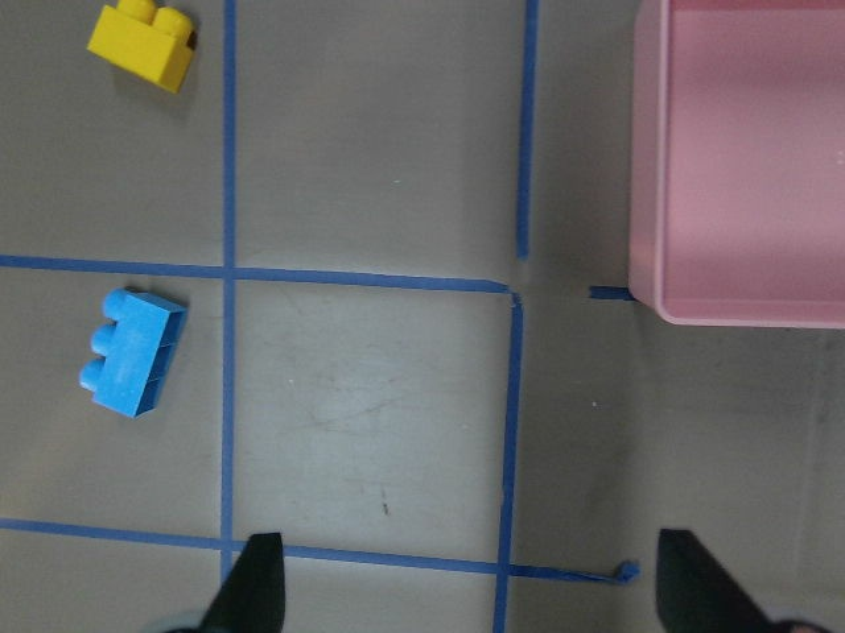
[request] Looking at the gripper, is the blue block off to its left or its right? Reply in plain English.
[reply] Confirmed: left.
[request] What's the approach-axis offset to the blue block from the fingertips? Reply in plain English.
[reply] Still 33.0 cm.
